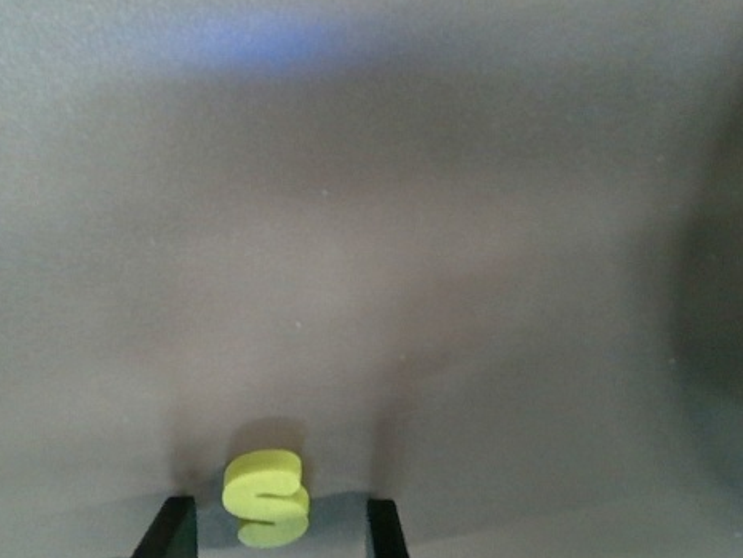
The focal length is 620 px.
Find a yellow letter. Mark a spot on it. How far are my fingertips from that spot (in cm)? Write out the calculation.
Where the fingertips would meet: pixel (284, 534), depth ≈ 16.4 cm
Yellow letter: pixel (262, 491), depth ≈ 15.1 cm
Ahead = object depth − fingertip depth = 15.1 − 16.4 = -1.3 cm
Right of the fingertips ≈ -0.4 cm
Down from the fingertips ≈ -1.5 cm
Straight-line distance = √(ahead² + right² + down²) = √((-1.3)² + (-0.4)² + (-1.5)²) = 2.0 cm
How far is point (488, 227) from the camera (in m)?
0.13
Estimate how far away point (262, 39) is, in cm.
11.7
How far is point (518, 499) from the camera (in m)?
0.16
